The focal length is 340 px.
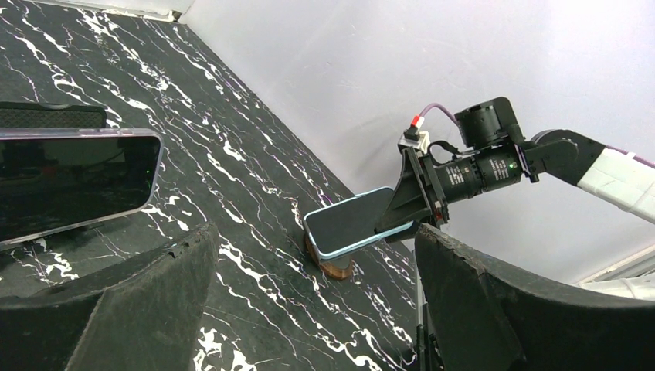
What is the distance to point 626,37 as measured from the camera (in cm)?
56.2

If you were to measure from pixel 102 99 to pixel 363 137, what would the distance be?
1.587 ft

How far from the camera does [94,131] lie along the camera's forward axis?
23.2cm

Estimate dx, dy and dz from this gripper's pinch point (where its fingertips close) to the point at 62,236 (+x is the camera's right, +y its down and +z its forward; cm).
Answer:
(-19.9, 2.0, 10.8)

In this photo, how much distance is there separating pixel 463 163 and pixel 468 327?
0.362 m

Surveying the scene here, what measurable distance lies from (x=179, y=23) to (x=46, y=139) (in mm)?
642

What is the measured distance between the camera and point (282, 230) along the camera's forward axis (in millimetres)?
468

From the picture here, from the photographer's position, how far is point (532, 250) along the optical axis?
0.748m

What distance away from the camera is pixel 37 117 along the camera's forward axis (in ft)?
0.664

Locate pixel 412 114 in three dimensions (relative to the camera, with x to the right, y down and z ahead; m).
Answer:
(0.187, -0.154, 0.687)

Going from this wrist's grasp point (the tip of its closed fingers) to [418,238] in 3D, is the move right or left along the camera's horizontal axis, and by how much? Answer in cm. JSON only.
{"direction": "right", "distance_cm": 4.4}

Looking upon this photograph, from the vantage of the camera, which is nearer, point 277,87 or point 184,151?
point 184,151

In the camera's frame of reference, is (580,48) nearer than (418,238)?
No

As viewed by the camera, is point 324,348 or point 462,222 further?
point 462,222

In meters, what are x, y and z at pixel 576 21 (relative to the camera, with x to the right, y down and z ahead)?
(0.444, -0.291, 0.574)

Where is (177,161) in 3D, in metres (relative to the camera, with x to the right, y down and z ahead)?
(-0.176, -0.033, 0.407)

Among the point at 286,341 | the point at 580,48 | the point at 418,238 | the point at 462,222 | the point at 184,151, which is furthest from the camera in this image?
the point at 462,222

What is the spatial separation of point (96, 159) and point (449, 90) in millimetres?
625

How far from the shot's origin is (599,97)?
602mm

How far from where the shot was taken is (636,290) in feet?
1.364

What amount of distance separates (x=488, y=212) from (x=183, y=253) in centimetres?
75.9

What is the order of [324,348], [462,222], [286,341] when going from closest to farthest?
[286,341]
[324,348]
[462,222]

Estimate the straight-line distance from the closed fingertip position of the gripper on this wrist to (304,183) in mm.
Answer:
463

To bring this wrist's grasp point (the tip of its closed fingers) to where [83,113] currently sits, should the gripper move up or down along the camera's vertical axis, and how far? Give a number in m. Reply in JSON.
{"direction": "up", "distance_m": 0.069}

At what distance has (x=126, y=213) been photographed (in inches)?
11.23

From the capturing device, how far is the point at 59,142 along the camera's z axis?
8.29 inches

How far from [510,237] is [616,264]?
0.215m
